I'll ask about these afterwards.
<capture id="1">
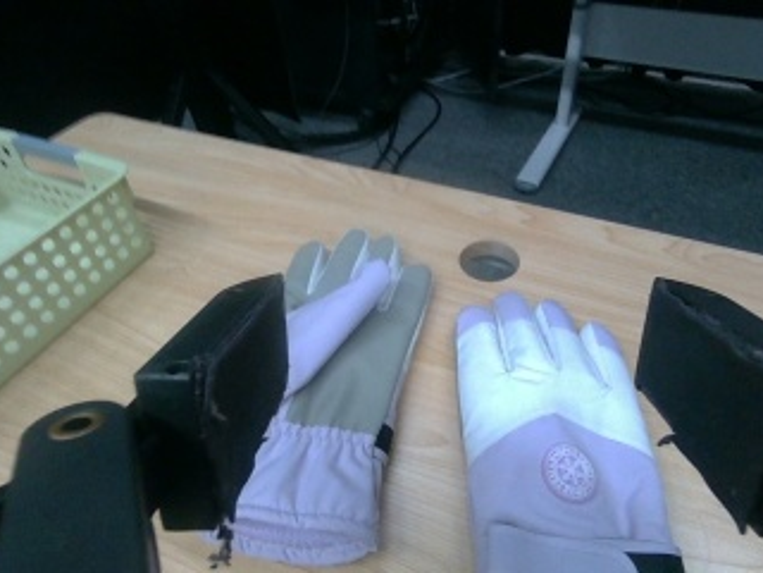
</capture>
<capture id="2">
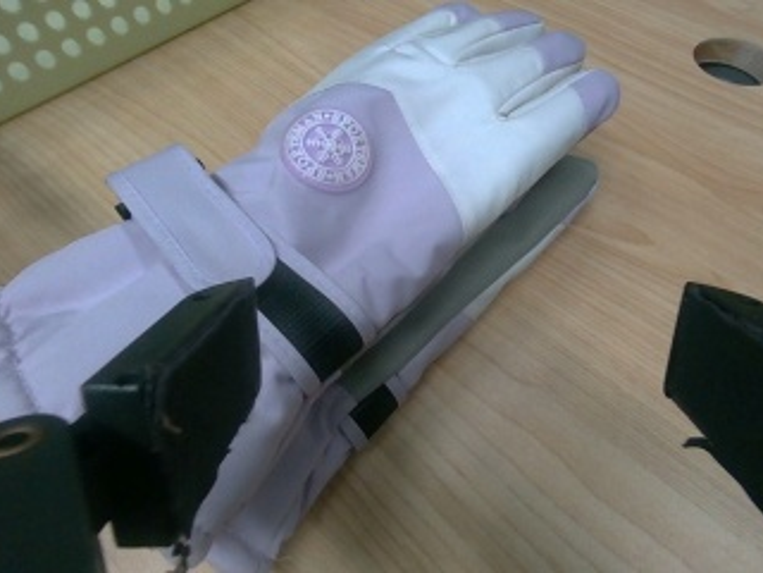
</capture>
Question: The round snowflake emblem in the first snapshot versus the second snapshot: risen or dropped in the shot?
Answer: dropped

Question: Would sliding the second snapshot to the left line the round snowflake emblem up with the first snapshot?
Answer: no

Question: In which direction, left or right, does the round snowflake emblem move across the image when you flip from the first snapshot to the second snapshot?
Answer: left

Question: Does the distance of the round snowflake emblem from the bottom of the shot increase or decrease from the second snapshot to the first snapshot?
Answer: decrease

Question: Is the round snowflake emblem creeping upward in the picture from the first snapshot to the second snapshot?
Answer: yes

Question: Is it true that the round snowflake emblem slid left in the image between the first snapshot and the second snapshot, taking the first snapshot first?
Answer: yes

